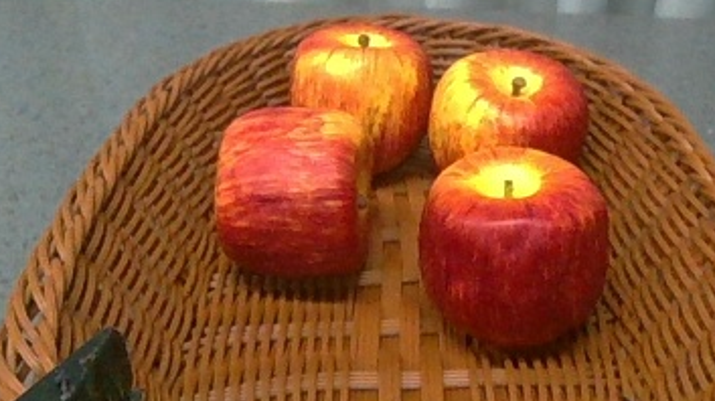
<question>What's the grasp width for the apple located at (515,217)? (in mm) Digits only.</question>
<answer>64</answer>
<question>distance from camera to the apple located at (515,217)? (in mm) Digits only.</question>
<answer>263</answer>
